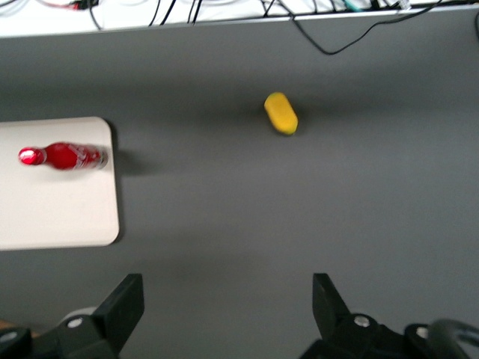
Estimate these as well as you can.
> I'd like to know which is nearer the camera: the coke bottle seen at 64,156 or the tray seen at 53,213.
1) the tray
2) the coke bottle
2) the coke bottle
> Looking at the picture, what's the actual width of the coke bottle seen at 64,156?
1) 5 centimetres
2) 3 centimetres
1) 5 centimetres
